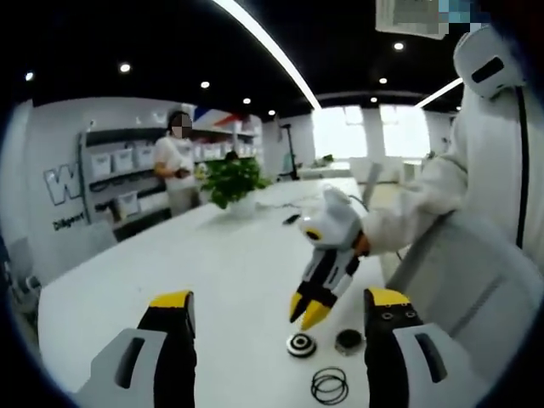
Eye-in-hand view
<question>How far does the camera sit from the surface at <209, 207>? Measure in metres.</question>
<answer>Approximately 1.277 m.</answer>
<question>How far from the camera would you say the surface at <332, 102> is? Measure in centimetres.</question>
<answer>That's 445.5 cm.</answer>
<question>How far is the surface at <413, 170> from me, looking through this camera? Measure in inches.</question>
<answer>It's roughly 138.6 in from the lens.</answer>
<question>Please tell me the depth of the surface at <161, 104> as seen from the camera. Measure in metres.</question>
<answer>Around 2.242 m.</answer>
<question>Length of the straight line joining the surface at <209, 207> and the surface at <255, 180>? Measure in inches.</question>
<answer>approx 23.9 in</answer>
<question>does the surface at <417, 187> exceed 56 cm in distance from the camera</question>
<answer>nope</answer>
